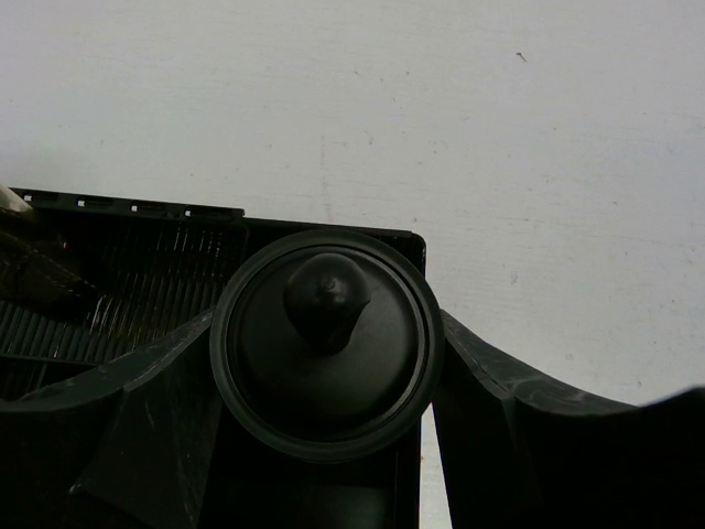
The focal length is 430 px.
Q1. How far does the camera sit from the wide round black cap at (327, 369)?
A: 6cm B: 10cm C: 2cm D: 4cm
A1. B: 10cm

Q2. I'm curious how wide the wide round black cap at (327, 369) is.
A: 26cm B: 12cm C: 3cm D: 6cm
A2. D: 6cm

